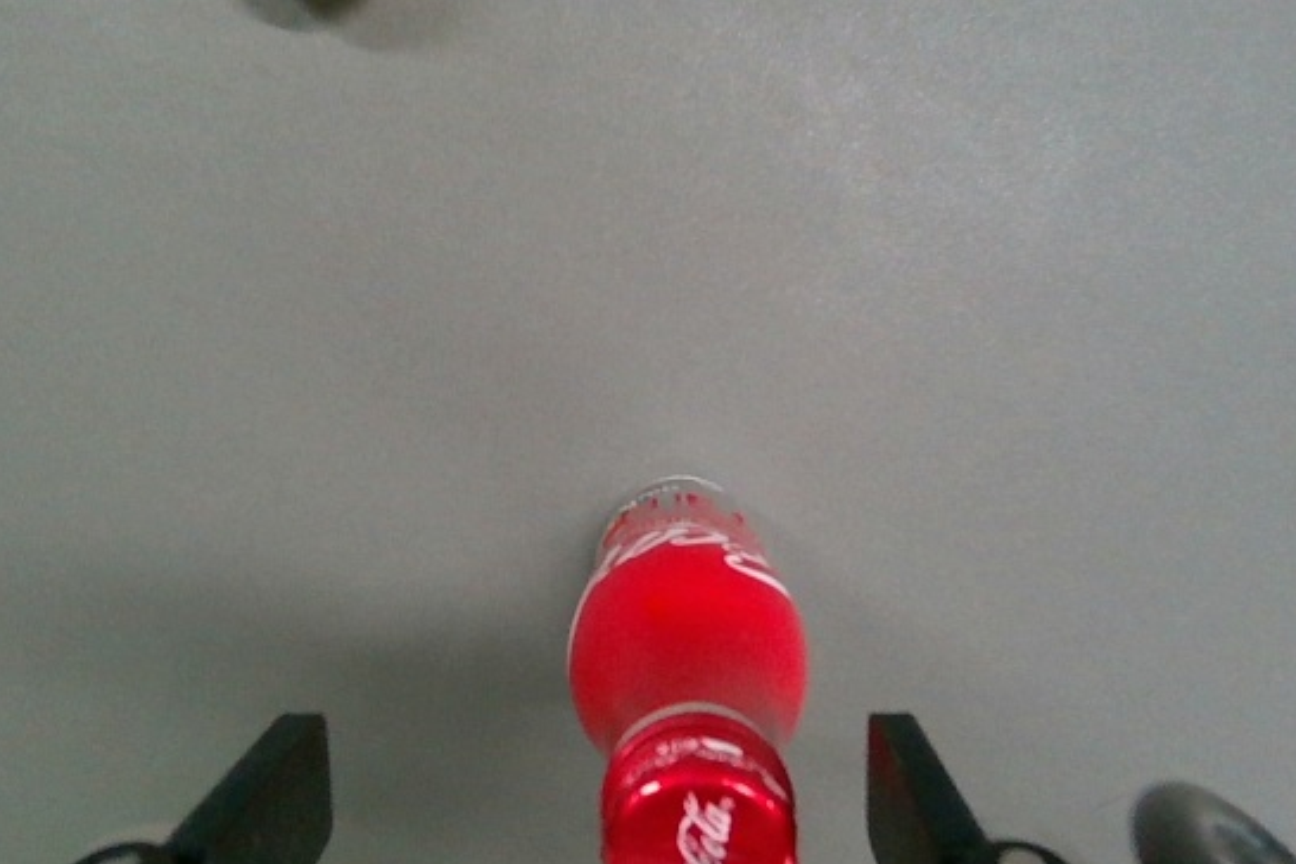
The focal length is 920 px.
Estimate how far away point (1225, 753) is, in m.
0.309
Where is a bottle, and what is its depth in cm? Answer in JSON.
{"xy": [689, 651], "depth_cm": 16.2}
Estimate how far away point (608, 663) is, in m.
0.167
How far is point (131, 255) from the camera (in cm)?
29.6
